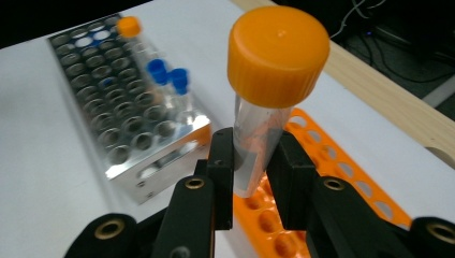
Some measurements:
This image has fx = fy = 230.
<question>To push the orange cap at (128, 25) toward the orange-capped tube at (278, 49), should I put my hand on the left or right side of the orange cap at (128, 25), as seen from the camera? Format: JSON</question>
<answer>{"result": "left"}</answer>
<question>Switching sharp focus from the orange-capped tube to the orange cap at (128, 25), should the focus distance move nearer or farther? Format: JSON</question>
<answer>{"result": "farther"}</answer>
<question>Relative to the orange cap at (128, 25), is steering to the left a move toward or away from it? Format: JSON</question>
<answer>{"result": "toward"}</answer>
